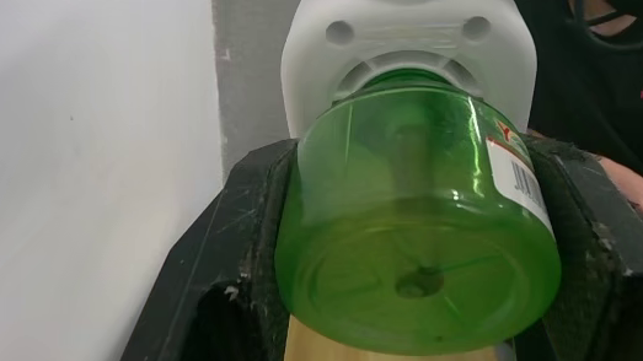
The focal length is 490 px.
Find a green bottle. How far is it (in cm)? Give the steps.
Location: (416, 249)
Edge pixels: (277, 249), (536, 185)
Span in the image = sqrt((536 - 277)^2 + (249 - 185)^2) = 267 px
True span: about 4.0 cm
Distance from the camera = focal length * true span / span in the image = 490 * 4.0 / 267 = 7.3 cm
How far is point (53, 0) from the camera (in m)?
0.294
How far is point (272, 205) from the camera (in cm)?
7.3
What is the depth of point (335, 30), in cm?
9.6
